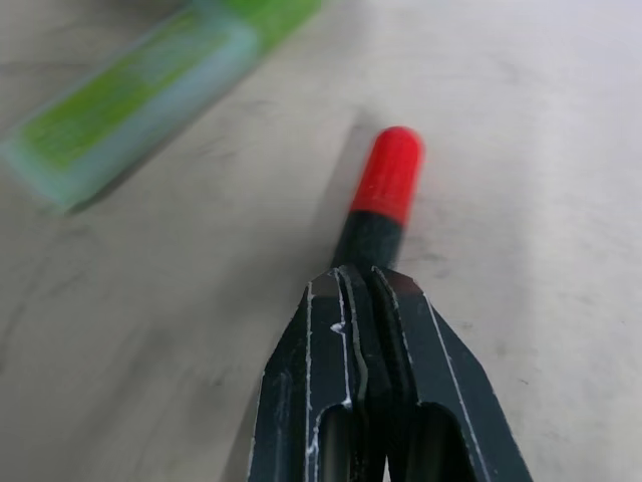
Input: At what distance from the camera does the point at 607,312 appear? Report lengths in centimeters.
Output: 11.1 centimeters
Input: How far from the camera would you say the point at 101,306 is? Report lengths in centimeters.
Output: 9.4 centimeters
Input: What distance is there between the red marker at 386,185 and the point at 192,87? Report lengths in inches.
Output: 2.5 inches
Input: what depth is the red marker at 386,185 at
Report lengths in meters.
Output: 0.105 meters
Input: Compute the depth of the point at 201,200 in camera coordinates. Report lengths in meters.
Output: 0.108 meters
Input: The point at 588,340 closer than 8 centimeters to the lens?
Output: no
